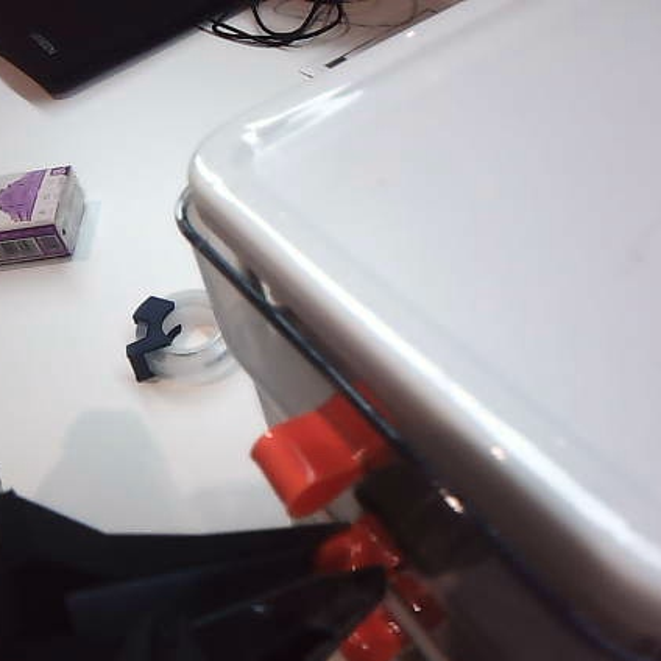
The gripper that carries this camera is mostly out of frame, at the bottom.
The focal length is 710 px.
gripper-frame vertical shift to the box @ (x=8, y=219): down: 49 mm
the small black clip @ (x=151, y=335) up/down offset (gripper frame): down: 72 mm
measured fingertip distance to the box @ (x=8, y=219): 333 mm
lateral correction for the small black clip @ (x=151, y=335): left
